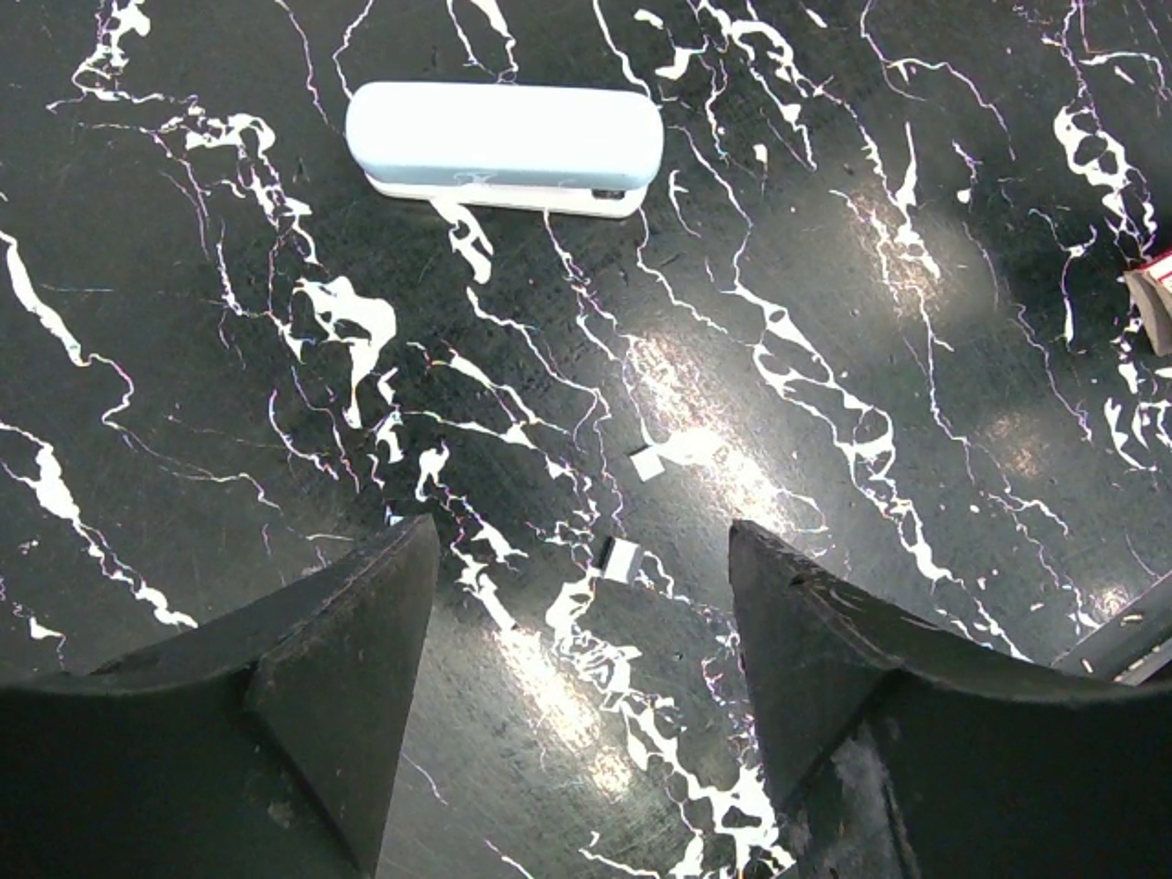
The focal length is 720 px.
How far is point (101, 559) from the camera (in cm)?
26.3
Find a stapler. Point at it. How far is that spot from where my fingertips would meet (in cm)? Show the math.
Where the fingertips would meet: pixel (579, 539), depth ≈ 14.9 cm
Stapler: pixel (535, 147), depth ≈ 22.9 cm
Ahead = object depth - fingertip depth = 22.9 - 14.9 = 8.0 cm
Right of the fingertips ≈ -1.5 cm
Down from the fingertips ≈ -11.6 cm
Straight-line distance = sqrt(ahead^2 + right^2 + down^2) = sqrt(8.0^2 + (-1.5)^2 + (-11.6)^2) = 14.2 cm
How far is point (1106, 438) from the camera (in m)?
0.31
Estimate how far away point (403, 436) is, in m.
0.28
